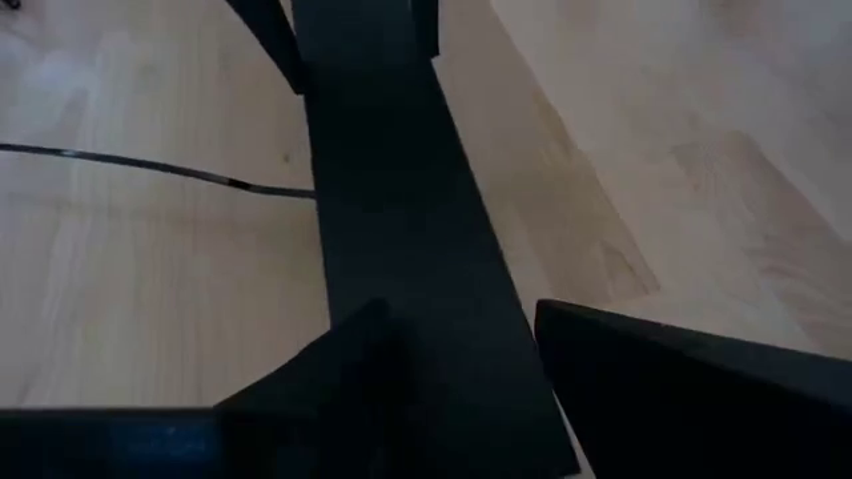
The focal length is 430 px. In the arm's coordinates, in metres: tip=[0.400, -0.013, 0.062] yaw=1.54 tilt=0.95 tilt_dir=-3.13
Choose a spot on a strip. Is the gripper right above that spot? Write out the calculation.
Strip: pixel (398, 266)
Going straight down, the gripper lands at: (468, 318)
Error right in the image ~ -0.017 m
Error up in the image ~ 0.012 m
Image right, in the arm's axes = (cos(yaw), sin(yaw)) = (cos(1.54), sin(1.54)) = (0.031, 1.000)
Image up, in the arm's axes = (-sin(yaw), cos(yaw)) = (-1.000, 0.031)
Move = error right * image right + error up * image up = -0.017 * (0.031, 1.000) + 0.012 * (-1.000, 0.031) = (-0.013, -0.017) m
Target = tip + move = (0.400, -0.013) + (-0.013, -0.017) = (0.387, -0.030) m
Length of the move = sqrt((-0.013)**2 + (-0.017)**2) = 0.021 m
Lined up (within 0.02 m)? 0.021 >= 0.02, so no
